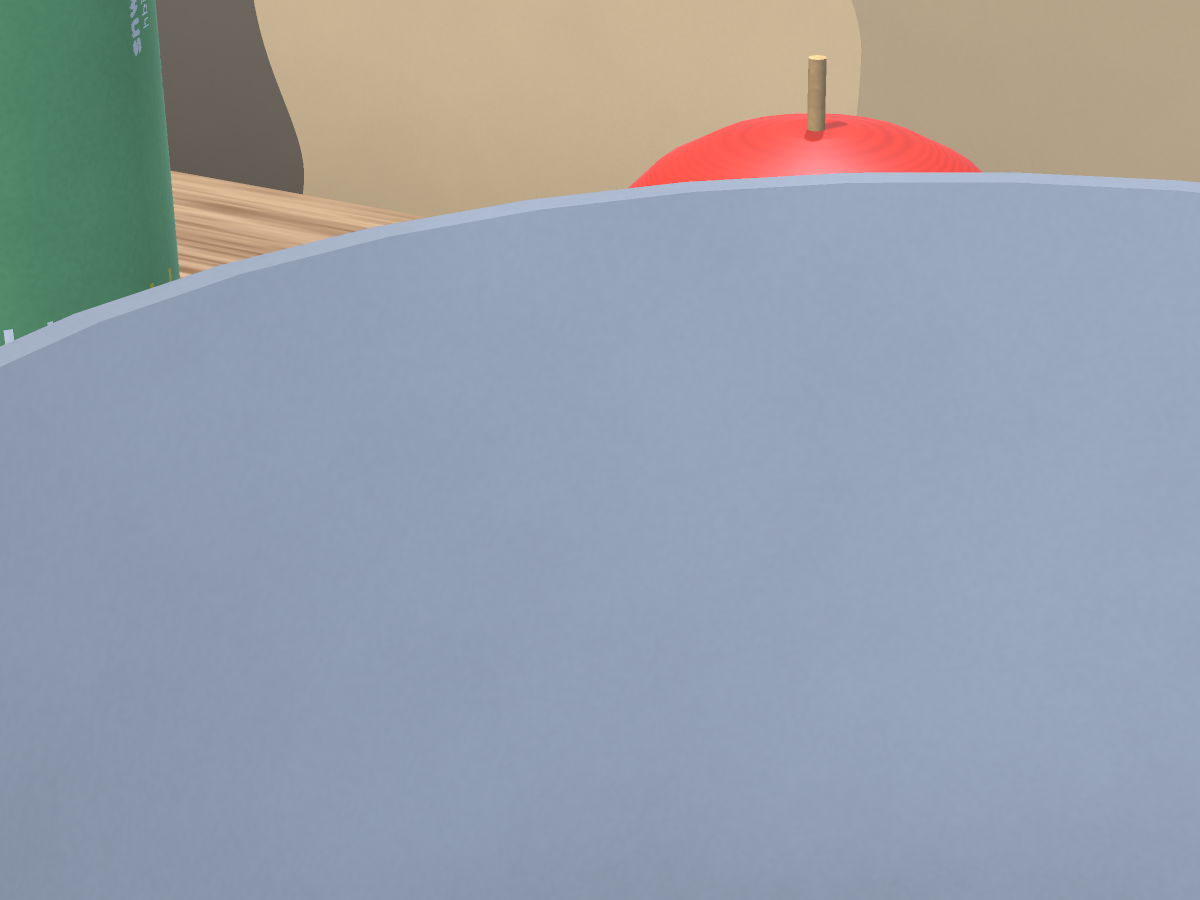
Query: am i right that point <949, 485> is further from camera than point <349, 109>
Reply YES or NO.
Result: NO
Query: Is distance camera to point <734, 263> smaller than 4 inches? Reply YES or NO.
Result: NO
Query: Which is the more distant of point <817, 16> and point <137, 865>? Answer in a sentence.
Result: I think point <817, 16>.
